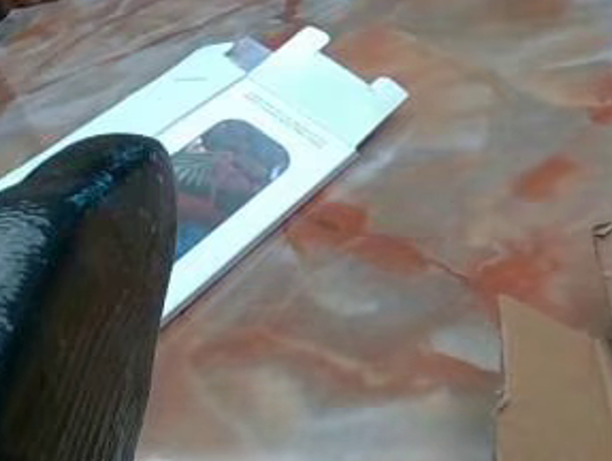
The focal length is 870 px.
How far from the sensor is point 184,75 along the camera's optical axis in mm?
380

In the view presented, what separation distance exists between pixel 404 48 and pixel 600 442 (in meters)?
0.294

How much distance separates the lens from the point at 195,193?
314 mm

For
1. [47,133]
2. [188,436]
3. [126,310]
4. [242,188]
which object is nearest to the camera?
[126,310]

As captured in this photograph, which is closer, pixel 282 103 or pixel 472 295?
pixel 472 295

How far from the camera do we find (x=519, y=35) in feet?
1.286

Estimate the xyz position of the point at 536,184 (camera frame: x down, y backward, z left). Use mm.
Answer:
(-15, -277, -75)

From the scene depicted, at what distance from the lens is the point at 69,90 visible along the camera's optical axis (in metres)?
0.584

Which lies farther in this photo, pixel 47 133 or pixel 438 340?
pixel 47 133

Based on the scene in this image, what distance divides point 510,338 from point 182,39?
45.7 centimetres

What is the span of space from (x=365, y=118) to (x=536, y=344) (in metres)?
0.175

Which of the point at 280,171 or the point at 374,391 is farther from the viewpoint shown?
the point at 280,171

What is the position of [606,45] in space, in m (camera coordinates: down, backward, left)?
(-0.077, -0.350, -0.124)

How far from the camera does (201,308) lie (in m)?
0.285

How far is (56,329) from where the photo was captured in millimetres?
66

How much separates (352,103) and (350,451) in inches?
7.05

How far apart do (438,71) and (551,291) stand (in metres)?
0.184

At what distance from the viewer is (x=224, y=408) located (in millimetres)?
236

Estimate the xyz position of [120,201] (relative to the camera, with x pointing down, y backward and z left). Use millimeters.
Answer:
(-3, -81, 17)

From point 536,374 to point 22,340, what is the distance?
0.137 meters

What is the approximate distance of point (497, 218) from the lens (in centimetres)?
26.8

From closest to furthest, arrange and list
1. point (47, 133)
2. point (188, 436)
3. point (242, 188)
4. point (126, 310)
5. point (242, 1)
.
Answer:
1. point (126, 310)
2. point (188, 436)
3. point (242, 188)
4. point (47, 133)
5. point (242, 1)

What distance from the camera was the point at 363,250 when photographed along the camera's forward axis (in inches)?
11.04
